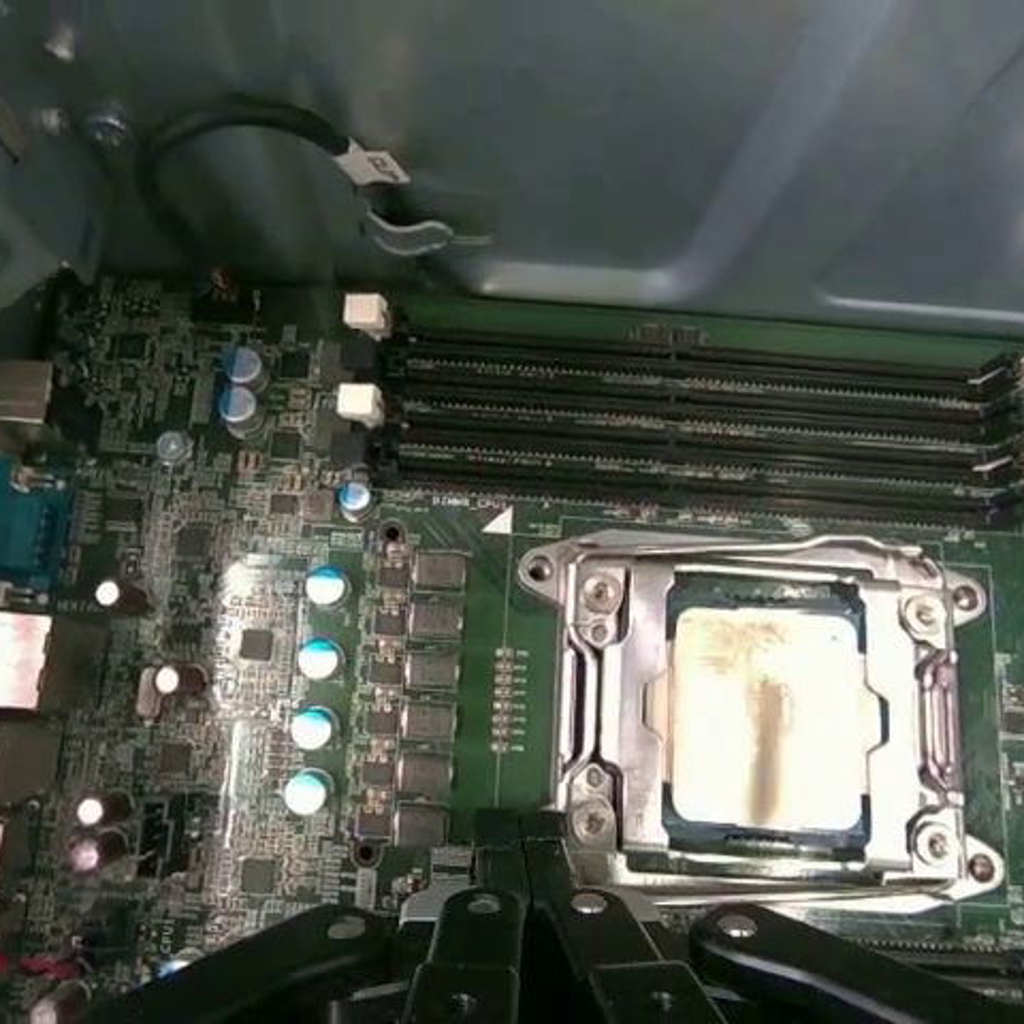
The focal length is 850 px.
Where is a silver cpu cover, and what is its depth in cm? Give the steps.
Location: (758, 741)
Opposite edges: (559, 718), (956, 725)
Size in pixels = √((956 − 559)² + (725 − 718)²) = 397 px
Actual size ≈ 8.2 cm
Depth = focal length × actual size / size in pixels = 850 × 8.2 / 397 = 17.6 cm
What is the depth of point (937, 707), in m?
0.174
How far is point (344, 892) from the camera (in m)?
0.169
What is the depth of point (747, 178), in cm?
15.2
